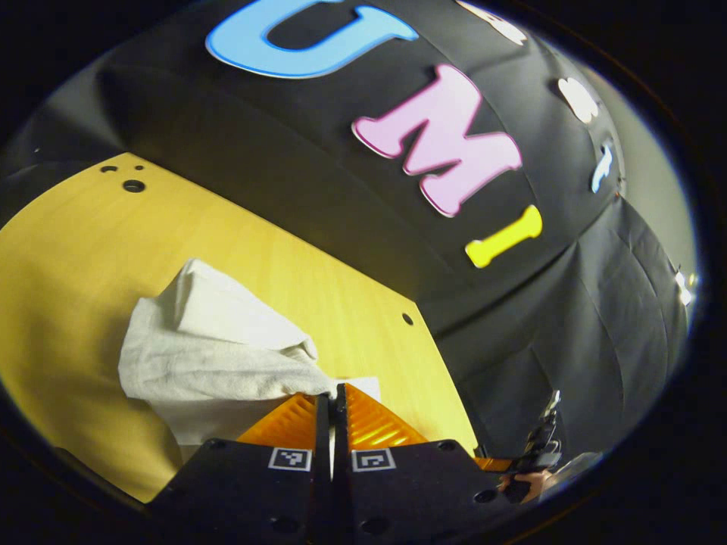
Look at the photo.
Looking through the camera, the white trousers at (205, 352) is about 11.2 cm away.
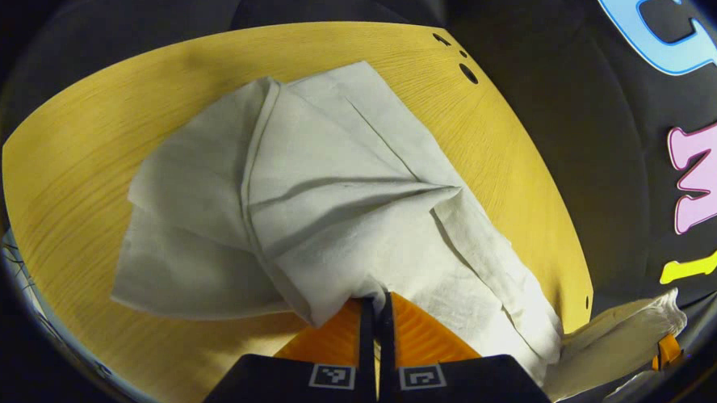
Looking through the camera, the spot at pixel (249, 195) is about 11.8 cm away.
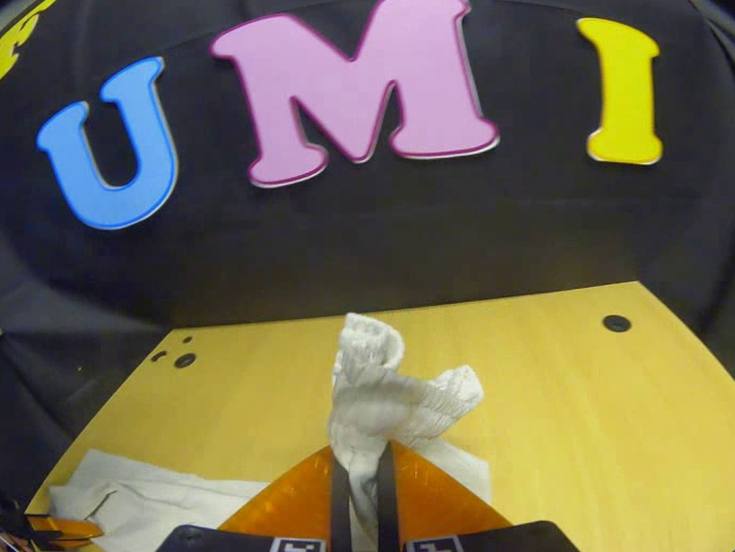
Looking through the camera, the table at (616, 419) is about 32.0 cm away.
